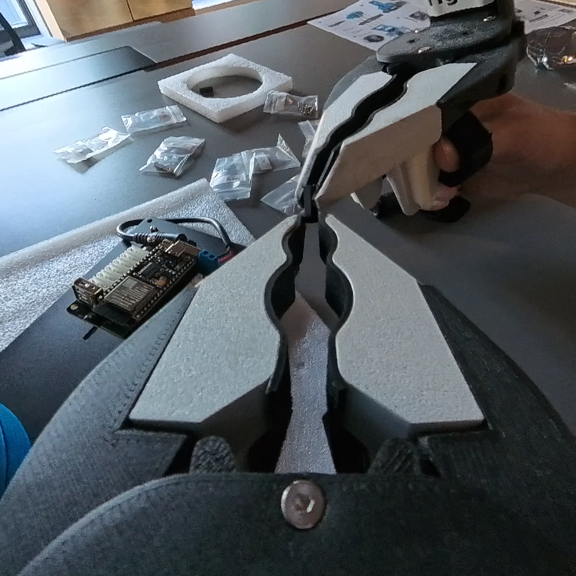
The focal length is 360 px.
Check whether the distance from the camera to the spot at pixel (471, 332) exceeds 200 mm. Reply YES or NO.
NO
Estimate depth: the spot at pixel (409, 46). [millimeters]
184 mm or so.
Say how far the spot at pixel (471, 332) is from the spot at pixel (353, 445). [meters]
I get 0.125 m.
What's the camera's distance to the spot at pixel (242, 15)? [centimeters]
It's 61.6 cm away.
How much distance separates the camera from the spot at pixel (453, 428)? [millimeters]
It's roughly 64 mm from the lens.
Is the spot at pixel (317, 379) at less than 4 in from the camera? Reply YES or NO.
NO
